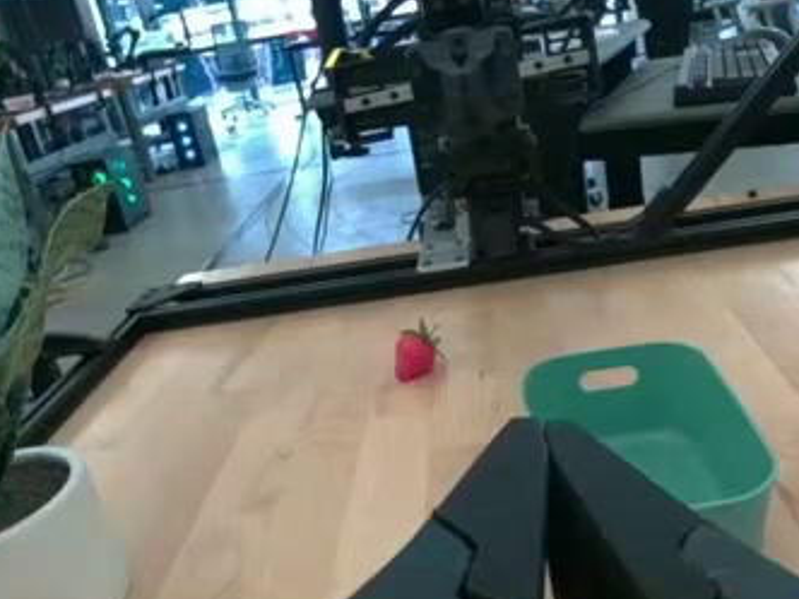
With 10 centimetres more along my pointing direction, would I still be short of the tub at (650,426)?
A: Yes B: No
A
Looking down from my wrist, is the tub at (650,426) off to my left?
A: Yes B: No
B
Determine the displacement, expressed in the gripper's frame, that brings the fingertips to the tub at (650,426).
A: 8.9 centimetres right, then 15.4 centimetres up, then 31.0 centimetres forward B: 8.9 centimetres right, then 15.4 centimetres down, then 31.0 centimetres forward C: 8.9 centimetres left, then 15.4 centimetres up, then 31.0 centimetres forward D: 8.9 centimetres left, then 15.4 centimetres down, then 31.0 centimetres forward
B
